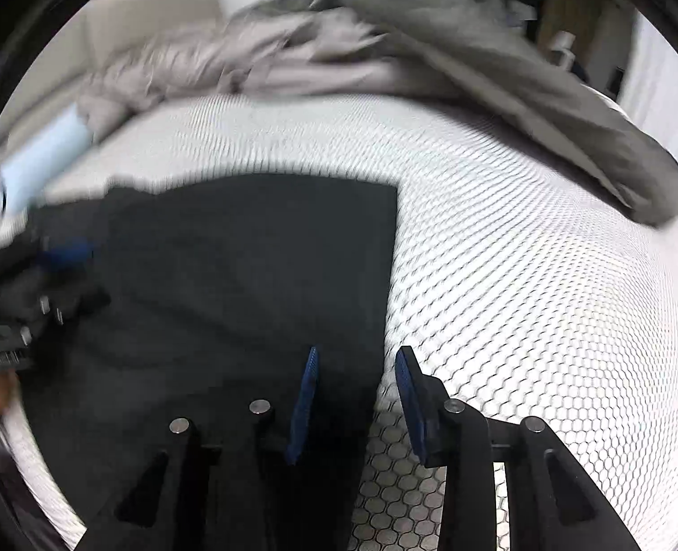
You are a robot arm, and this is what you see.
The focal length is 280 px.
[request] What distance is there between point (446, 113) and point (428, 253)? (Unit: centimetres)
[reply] 37.1
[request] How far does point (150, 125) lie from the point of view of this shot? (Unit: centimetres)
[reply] 44.7
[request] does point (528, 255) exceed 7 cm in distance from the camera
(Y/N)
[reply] Y
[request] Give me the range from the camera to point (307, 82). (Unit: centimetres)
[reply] 43.9
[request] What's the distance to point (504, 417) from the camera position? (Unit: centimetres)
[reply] 11.0
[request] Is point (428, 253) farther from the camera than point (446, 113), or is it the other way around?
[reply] point (446, 113)
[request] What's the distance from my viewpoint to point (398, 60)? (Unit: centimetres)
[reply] 40.7
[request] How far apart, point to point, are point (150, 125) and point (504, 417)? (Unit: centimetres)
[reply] 74.8
